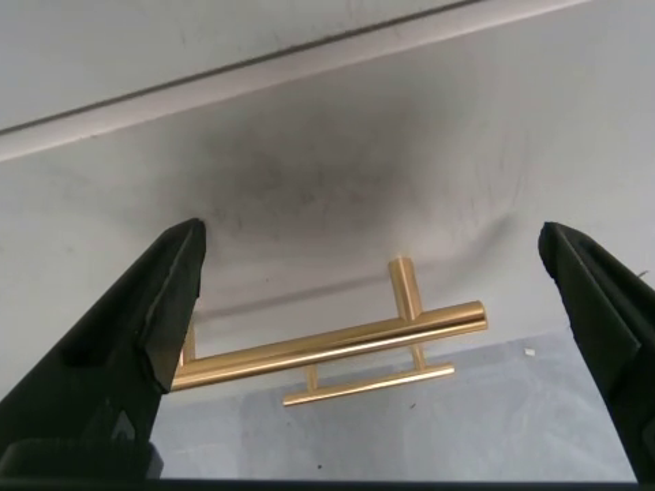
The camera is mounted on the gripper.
distance camera to the point at (554, 358): 57 centimetres
the point at (396, 420) / the point at (388, 401) distance: 3 centimetres
the point at (217, 418) vs the point at (542, 375) nearer: The point at (542, 375)
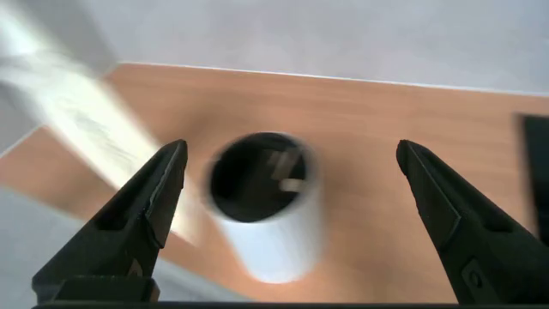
distance camera to the point at (39, 197): 75 centimetres
the point at (104, 70) / the point at (153, 33) distance: 33 centimetres
the point at (335, 248) vs the point at (69, 39) nearer: The point at (335, 248)
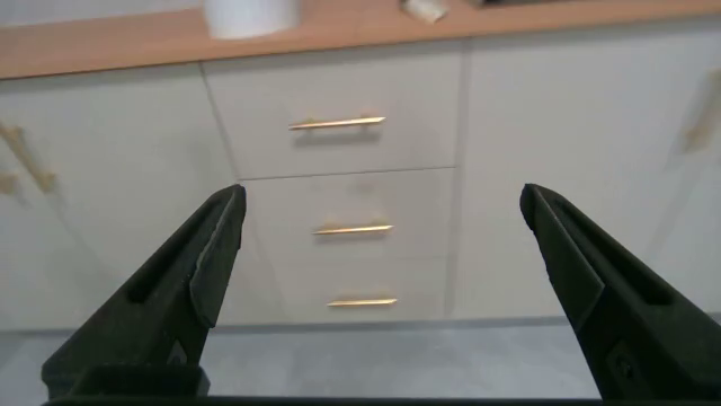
distance camera to the point at (163, 81): 57 centimetres
the point at (17, 86) / the point at (14, 367) distance: 93 centimetres
the point at (196, 183) vs the point at (285, 264) nearer: The point at (196, 183)
